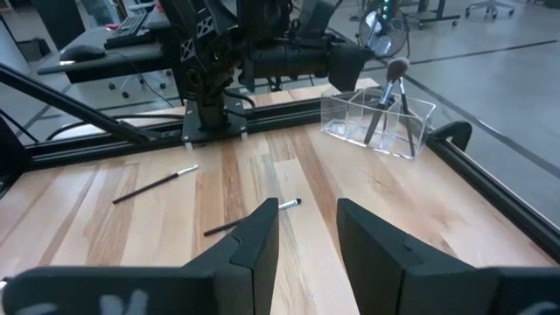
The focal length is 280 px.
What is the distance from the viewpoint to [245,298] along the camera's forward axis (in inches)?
2.07

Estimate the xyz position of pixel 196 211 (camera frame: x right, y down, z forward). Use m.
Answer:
(-0.121, 0.076, 0.407)

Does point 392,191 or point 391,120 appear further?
point 391,120

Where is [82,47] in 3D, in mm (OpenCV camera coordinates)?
(-590, -330, 837)

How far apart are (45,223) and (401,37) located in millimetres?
3533

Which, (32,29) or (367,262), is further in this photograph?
(32,29)

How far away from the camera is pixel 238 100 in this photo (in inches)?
24.83

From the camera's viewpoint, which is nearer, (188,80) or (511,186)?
(188,80)

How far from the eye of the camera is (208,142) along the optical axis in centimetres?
54.6

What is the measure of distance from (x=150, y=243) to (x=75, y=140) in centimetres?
33.4

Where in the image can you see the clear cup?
[377,122]

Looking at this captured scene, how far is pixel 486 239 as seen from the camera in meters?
0.34

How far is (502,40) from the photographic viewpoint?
11.429 ft

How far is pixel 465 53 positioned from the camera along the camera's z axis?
324.6 centimetres

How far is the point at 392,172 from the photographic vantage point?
17.45 inches

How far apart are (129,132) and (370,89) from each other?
0.44 metres

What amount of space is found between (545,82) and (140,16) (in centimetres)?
323.8

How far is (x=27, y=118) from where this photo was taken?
2.60 m
